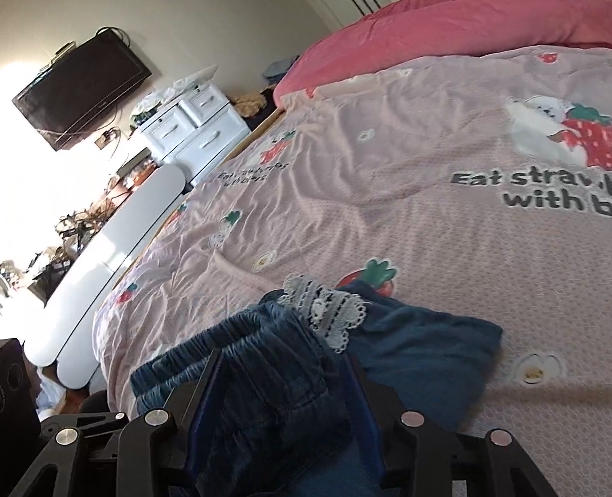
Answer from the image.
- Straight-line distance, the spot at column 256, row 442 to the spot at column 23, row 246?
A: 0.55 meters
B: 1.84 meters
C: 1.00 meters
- B
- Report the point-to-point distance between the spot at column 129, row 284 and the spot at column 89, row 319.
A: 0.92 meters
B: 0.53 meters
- A
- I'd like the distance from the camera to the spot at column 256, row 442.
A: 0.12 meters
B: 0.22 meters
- A
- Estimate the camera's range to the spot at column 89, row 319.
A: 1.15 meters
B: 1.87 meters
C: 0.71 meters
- A
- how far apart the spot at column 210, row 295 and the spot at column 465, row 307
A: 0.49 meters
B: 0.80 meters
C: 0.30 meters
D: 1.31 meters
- C
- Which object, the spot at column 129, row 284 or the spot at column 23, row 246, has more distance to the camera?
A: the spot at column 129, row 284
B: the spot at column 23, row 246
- B
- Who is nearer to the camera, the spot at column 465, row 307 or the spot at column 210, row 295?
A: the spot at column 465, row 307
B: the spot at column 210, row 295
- A
